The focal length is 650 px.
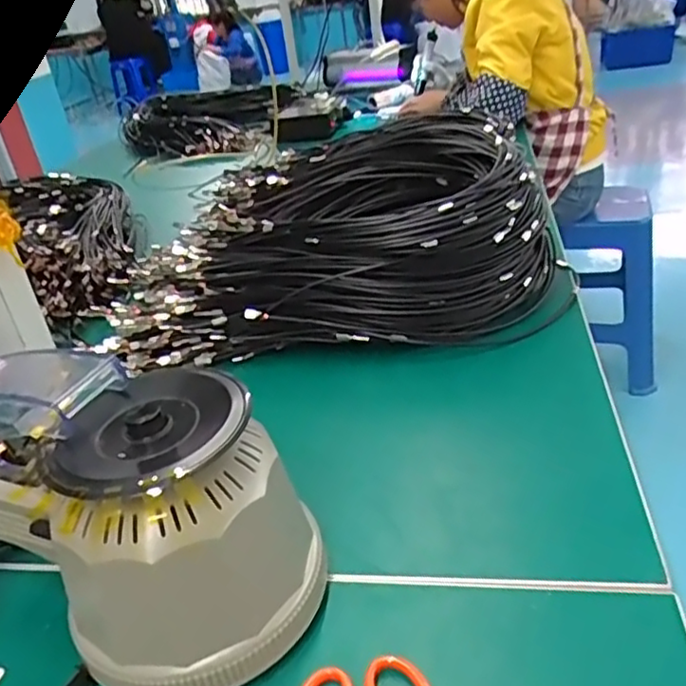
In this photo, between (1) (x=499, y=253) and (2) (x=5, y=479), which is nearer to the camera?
(2) (x=5, y=479)

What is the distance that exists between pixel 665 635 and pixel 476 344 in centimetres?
34.8

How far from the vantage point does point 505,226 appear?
0.676 meters

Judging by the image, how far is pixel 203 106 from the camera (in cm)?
203.9

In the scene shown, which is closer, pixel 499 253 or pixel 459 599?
pixel 459 599

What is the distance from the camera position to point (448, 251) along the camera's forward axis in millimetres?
655

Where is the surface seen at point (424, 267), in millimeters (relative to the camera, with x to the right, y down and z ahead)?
(83, -77, 659)

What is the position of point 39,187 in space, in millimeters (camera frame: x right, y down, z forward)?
(-596, -306, 1276)

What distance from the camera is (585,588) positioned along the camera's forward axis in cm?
40.1

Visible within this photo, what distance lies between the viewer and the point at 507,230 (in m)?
0.679

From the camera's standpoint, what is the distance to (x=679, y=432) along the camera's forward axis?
1.772 metres

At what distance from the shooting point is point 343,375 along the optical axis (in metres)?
0.641

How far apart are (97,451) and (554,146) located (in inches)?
58.02

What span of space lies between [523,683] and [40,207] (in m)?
1.240

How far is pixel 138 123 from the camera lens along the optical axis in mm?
1838

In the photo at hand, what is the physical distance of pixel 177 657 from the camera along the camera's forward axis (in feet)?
1.192

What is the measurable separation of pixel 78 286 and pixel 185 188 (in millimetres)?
560

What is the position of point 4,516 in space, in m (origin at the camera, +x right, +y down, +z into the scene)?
(-0.217, 0.111, 0.416)

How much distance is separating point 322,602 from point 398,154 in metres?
0.615

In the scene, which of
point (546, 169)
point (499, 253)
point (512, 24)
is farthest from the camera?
point (546, 169)

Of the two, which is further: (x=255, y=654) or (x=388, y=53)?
(x=388, y=53)

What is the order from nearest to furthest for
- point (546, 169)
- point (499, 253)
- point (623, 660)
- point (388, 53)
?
point (623, 660)
point (499, 253)
point (546, 169)
point (388, 53)

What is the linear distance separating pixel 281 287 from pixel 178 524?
1.316ft
